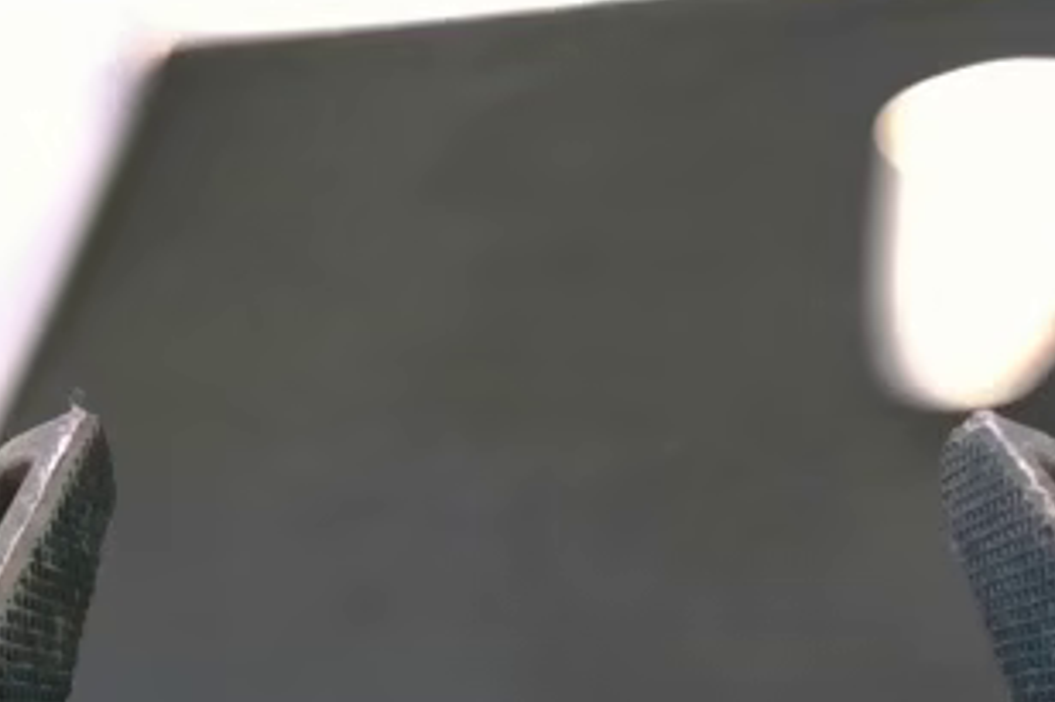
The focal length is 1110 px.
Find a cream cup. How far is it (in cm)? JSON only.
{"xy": [1019, 220], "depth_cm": 33.8}
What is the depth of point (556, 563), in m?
0.399
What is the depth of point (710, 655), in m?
0.365
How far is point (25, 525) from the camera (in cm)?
10.1
